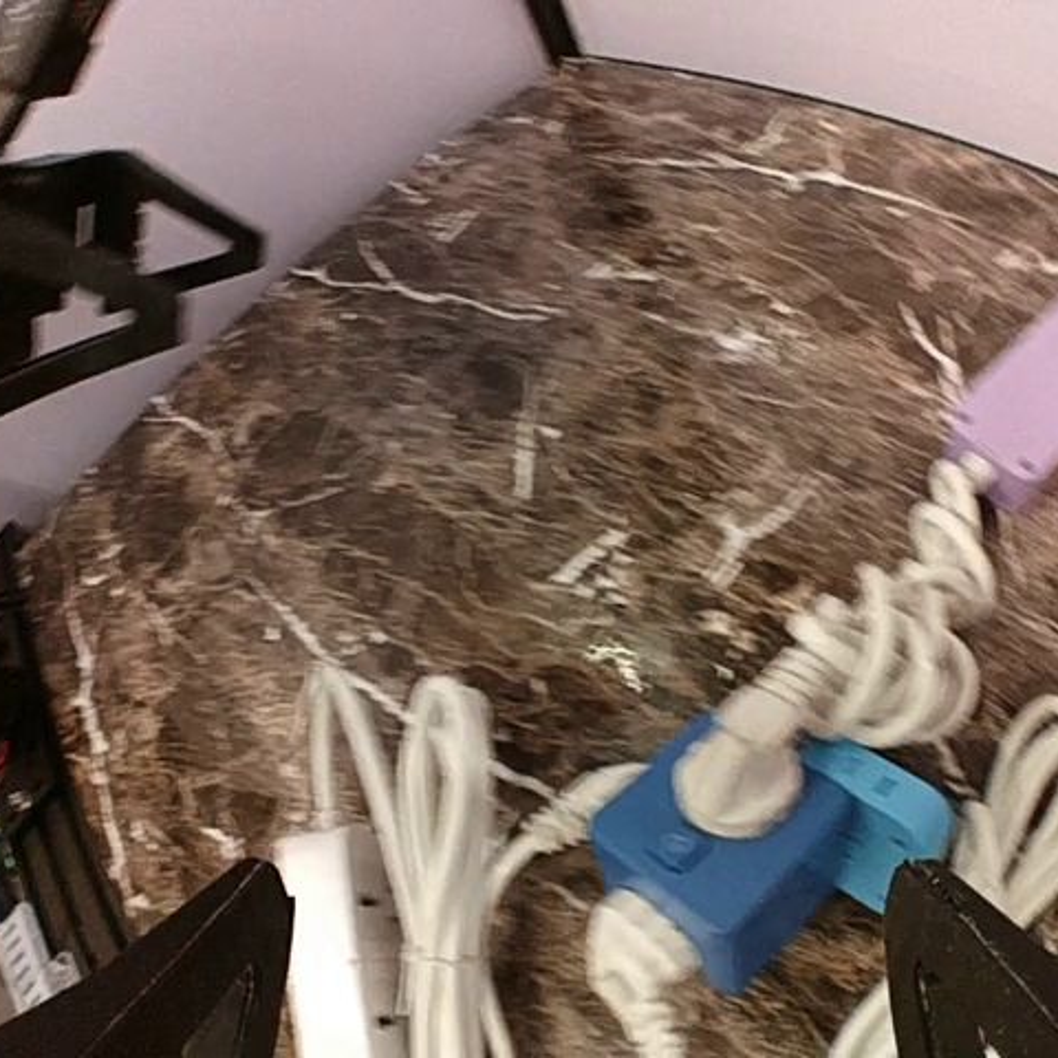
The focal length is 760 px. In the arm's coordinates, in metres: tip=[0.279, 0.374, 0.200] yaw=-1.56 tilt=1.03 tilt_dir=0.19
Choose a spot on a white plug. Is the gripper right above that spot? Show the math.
White plug: at (347, 946)
Spot straight below the gripper: (702, 928)
Gap right in the image ≈ -0.136 m
Gap up in the image ≈ -0.008 m
Image right, in the arm's axes = (cos(yaw), sin(yaw)) = (cos(-1.56), sin(-1.56)) = (0.011, -1.000)
Image up, in the arm's axes = (-sin(yaw), cos(yaw)) = (1.000, 0.011)
Move = gap right × image right + gap up × image up = -0.136 × (0.011, -1.000) + (-0.008) × (1.000, 0.011) = (-0.009, 0.136) m
Goal = tip + move = (0.279, 0.374) + (-0.009, 0.136) = (0.270, 0.510) m
Distance to move = √((-0.009)² + 0.136²) = 0.136 m
Lined up (within 0.02 m)? 0.136 ≥ 0.02, so no
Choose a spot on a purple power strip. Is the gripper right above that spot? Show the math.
Purple power strip: at (1048, 391)
Spot straight below the gripper: (702, 928)
Gap right in the image ≈ 0.165 m
Gap up in the image ≈ 0.197 m
Image right, in the arm's axes = (cos(yaw), sin(yaw)) = (cos(-1.56), sin(-1.56)) = (0.011, -1.000)
Image up, in the arm's axes = (-sin(yaw), cos(yaw)) = (1.000, 0.011)
Move = gap right × image right + gap up × image up = 0.165 × (0.011, -1.000) + 0.197 × (1.000, 0.011) = (0.199, -0.163) m
Goal = tip + move = (0.279, 0.374) + (0.199, -0.163) = (0.478, 0.211) m
Distance to move = √(0.199² + (-0.163)²) = 0.257 m
Lined up (within 0.02 m)? 0.257 ≥ 0.02, so no
